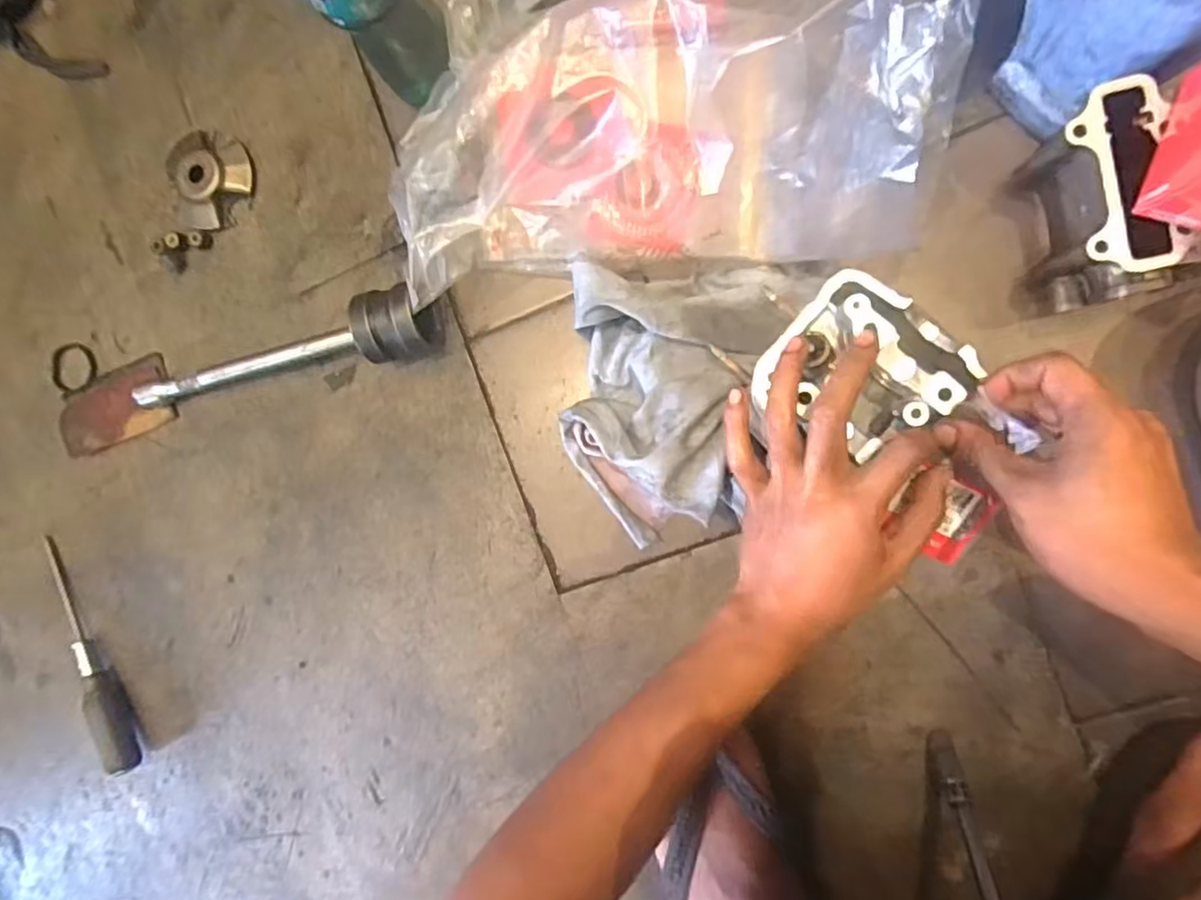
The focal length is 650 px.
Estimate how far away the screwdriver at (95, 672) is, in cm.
54.6
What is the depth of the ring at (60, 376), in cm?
55.0
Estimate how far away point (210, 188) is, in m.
0.502
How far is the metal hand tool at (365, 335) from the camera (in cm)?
48.5
